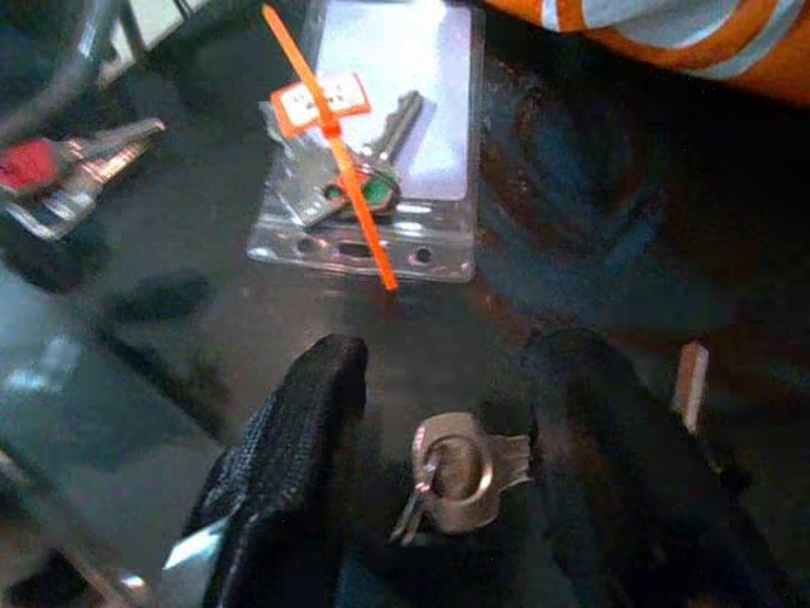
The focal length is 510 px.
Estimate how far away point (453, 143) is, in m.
0.148
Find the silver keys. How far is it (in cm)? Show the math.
Position in the image: (458, 474)
Edge pixels: (455, 533), (480, 422)
Size in the image = √((480 − 455)² + (533 − 422)²) = 114 px
Actual size ≈ 2.5 cm
Depth = focal length × actual size / size in the image = 510 × 2.5 / 114 = 11.2 cm
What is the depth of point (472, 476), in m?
0.115
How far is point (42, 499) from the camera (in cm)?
12.4
